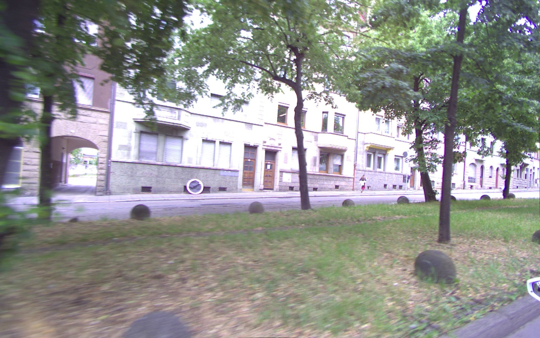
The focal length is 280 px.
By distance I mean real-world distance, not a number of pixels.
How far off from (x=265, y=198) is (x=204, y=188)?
15.8 ft

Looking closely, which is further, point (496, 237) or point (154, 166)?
point (154, 166)

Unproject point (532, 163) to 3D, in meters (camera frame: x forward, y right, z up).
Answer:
(48.13, 45.32, 1.24)

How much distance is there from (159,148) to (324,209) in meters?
11.9

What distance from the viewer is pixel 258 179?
20.1 m

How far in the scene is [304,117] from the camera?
22359mm

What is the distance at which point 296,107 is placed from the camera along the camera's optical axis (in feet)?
31.3

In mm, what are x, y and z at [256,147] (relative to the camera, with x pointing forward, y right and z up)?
(20093, -1147, 1653)

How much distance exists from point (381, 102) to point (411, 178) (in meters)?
27.1

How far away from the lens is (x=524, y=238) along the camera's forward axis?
217 inches

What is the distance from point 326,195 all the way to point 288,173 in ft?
12.0

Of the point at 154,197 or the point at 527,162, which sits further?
the point at 527,162

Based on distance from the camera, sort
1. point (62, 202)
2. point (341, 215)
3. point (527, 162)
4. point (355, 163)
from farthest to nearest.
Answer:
point (527, 162) > point (355, 163) > point (62, 202) > point (341, 215)

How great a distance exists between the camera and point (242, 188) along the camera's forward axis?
781 inches

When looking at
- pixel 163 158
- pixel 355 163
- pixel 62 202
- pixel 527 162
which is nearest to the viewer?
pixel 62 202

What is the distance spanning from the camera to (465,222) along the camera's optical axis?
697 centimetres

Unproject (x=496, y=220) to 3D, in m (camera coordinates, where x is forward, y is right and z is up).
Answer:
(7.23, 5.85, -1.24)

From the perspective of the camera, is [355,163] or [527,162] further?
[527,162]

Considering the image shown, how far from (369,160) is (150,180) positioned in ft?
64.1

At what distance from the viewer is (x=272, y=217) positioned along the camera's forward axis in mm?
7249

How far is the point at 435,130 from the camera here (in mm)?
11375

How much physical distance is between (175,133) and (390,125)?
19.7 m

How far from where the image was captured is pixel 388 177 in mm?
27348
